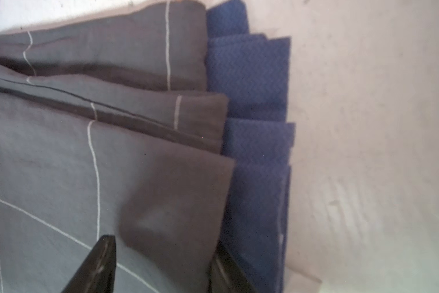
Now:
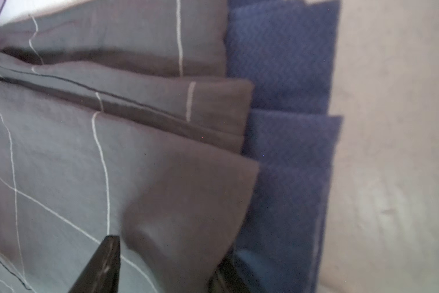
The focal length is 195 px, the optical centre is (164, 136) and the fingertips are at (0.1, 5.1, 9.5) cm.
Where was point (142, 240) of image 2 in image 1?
[133, 240]
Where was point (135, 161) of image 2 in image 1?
[127, 165]
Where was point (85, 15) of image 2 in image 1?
[82, 33]
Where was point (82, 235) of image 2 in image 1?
[71, 241]
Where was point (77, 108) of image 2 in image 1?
[72, 116]
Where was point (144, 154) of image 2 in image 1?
[136, 159]
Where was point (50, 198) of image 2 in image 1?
[37, 206]
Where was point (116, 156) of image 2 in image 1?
[109, 162]
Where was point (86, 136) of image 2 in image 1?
[81, 143]
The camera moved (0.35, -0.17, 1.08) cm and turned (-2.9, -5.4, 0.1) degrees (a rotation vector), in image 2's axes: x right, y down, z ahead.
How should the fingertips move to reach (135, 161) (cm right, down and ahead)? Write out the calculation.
In image 1: (127, 165)
Lens distortion: small
With the camera's turn undone = (127, 165) rotated by (2.9, 5.4, -0.1) degrees = (146, 155)
Parallax in x = 146 - 135 = 11 px
Pixels from centre = 146 - 164 = -18 px
Depth = (focal length * move right - pixels from centre * move ahead) / parallax = (195 * 0.35 - (-18) * 1.08) / 11 = (68.25 - (-19.44)) / 11 = 87.69 / 11 = 8.0 cm
Right of the camera = (x - centre x) * depth / focal length = (135 - 164) * 8.0 / 195 = -1.2 cm
Down from the camera = (y - centre y) * depth / focal length = (161 - 136) * 8.0 / 195 = 1.0 cm
Offset = (right, down, depth) - fingertips = (-1.2, 1.0, 8.0) - (0.1, 5.1, 9.5) = (-1.3, -4.1, -1.5) cm
If I closed now, would that point be between the fingertips? no
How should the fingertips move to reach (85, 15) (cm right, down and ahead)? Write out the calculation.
In image 1: (82, 33)
Lens distortion: small
With the camera's turn undone = (82, 33) rotated by (2.9, 5.4, -0.1) degrees = (101, 24)
Parallax in x = 101 - 85 = 16 px
Pixels from centre = 101 - 164 = -63 px
Depth = (focal length * move right - pixels from centre * move ahead) / parallax = (195 * 0.35 - (-63) * 1.08) / 16 = (68.25 - (-68.04)) / 16 = 136.29 / 16 = 8.5 cm
Right of the camera: about -3.4 cm
Down from the camera: about -5.0 cm
Offset = (right, down, depth) - fingertips = (-3.4, -5.0, 8.5) - (0.1, 5.1, 9.5) = (-3.5, -10.1, -1.0) cm
If I closed now, would that point be between the fingertips? no
